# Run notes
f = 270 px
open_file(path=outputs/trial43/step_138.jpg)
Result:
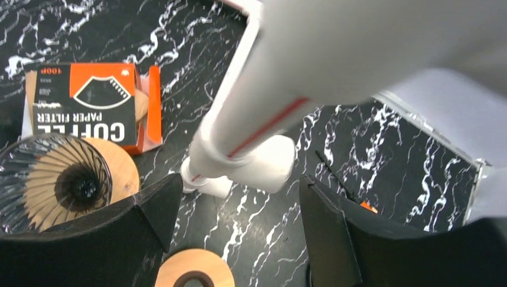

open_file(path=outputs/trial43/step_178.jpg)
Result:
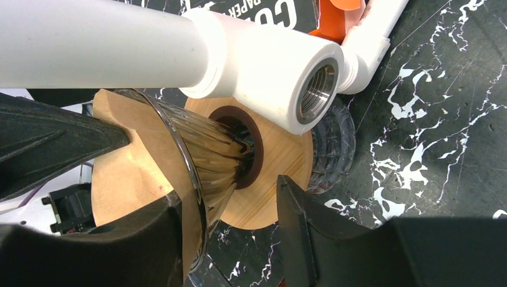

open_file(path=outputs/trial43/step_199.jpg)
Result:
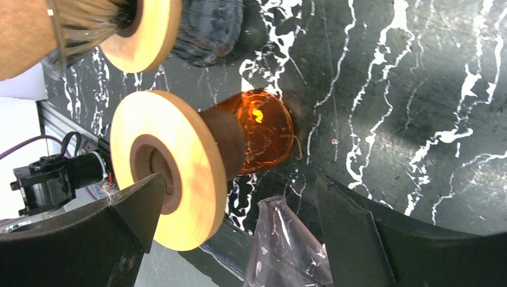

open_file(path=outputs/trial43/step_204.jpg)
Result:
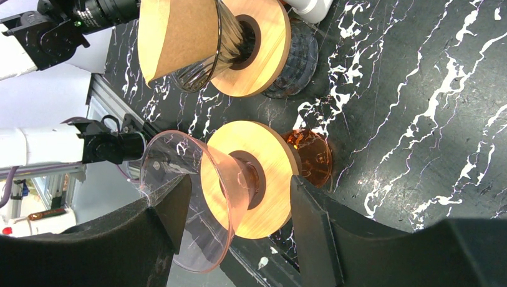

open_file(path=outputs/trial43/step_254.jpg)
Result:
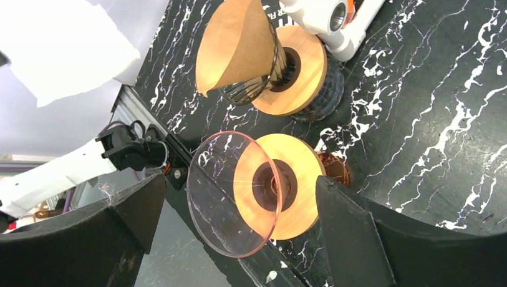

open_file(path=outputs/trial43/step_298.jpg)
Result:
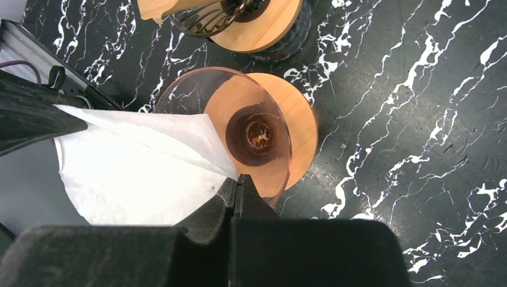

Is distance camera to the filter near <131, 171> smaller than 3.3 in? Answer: no
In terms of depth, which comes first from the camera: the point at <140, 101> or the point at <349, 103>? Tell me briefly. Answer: The point at <349, 103> is nearer.
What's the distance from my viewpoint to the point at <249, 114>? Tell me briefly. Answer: I'd estimate 10 in.
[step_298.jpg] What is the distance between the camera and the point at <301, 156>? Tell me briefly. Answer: Somewhere near 10 in.
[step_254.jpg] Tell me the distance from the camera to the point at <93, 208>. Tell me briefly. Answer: Depth: 4 in.
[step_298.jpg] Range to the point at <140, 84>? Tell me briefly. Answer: About 19 in from the camera.
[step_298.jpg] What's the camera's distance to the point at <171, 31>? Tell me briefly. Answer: Roughly 18 in.
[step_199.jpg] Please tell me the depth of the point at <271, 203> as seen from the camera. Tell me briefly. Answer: About 12 in from the camera.
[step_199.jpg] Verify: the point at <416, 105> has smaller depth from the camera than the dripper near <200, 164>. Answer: no
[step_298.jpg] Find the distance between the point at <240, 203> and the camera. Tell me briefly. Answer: Around 4 in.
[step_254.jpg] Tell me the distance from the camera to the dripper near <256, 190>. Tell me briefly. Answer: Around 13 in.
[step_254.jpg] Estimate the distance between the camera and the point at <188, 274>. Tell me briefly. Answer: It's 23 in away.
